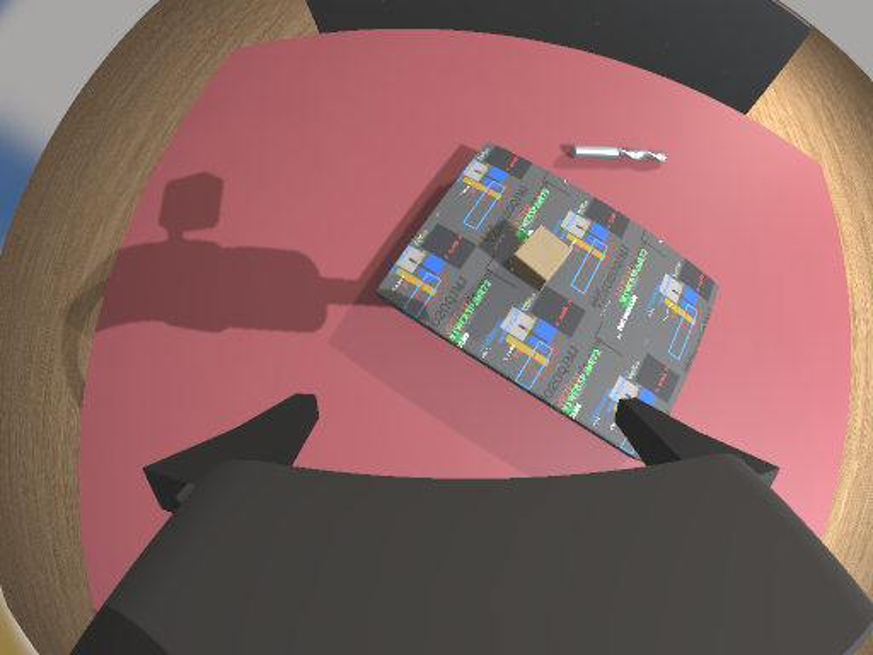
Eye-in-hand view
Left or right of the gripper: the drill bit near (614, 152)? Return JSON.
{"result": "right"}
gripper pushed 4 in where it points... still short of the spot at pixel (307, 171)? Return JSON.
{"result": true}
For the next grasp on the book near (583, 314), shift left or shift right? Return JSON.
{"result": "right"}
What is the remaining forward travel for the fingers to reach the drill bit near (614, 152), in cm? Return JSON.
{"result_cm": 16.8}
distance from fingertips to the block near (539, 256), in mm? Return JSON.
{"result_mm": 113}
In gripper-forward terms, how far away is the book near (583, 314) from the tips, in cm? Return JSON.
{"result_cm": 10.0}
